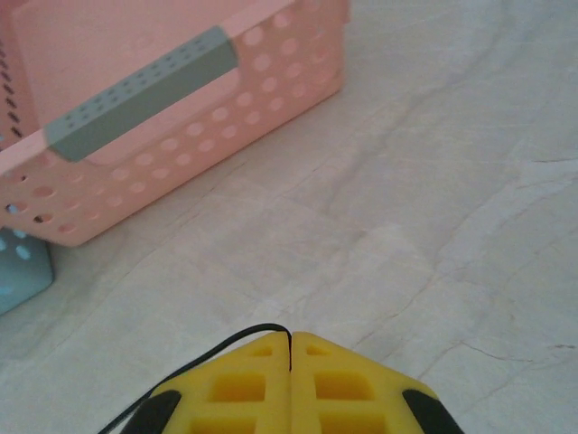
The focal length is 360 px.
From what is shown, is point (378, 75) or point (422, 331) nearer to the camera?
point (422, 331)

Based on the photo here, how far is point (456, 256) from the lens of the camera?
0.165 meters

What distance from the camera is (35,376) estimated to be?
190 mm

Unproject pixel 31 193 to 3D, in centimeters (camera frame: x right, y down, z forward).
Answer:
(-11.3, -1.1, 15.7)

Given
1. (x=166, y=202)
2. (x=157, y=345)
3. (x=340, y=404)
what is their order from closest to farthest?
(x=340, y=404), (x=157, y=345), (x=166, y=202)

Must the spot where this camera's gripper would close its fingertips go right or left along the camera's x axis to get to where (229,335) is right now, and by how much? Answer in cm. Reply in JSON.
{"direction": "left", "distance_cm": 2.9}

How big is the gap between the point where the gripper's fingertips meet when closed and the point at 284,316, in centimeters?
8.1

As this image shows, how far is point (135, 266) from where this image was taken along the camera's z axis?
202mm

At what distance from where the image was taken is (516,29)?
204 millimetres

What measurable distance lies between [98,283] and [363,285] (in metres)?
0.148

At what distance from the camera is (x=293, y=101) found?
19.7cm

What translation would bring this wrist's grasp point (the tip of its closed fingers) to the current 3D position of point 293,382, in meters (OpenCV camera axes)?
(0.000, -0.004, -0.026)

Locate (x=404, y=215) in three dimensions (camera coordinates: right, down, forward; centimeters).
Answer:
(6.0, -0.1, 17.8)

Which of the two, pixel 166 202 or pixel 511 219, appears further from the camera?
pixel 166 202

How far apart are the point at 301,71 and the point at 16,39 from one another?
0.280 metres

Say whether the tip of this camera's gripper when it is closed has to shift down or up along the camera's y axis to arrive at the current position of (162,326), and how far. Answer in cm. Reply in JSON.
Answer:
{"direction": "down", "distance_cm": 2.2}

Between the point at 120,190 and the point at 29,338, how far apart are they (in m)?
0.103

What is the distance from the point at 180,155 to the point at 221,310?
0.275 feet

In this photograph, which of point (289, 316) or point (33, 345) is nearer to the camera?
point (289, 316)

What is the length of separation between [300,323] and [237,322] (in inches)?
1.26

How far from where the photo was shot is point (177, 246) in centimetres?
20.0

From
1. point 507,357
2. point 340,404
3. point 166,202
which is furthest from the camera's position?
point 166,202

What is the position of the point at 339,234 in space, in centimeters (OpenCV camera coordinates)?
(2.8, 0.8, 18.2)

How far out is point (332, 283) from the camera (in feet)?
0.570

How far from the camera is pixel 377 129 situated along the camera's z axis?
199 millimetres

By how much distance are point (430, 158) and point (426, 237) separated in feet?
0.144

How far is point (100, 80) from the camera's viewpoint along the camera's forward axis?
262mm
